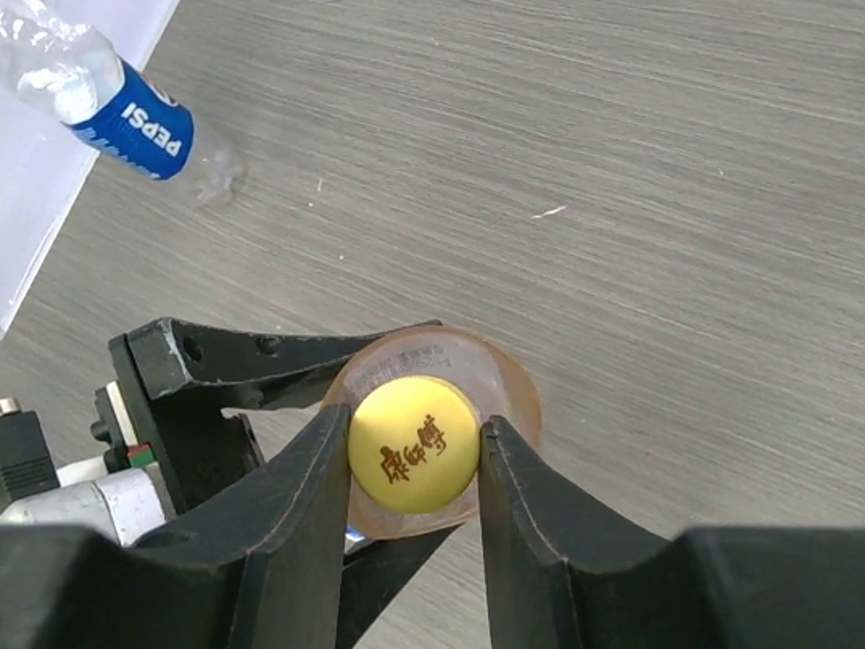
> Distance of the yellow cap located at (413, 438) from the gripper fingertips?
Approx. 1.8 centimetres.
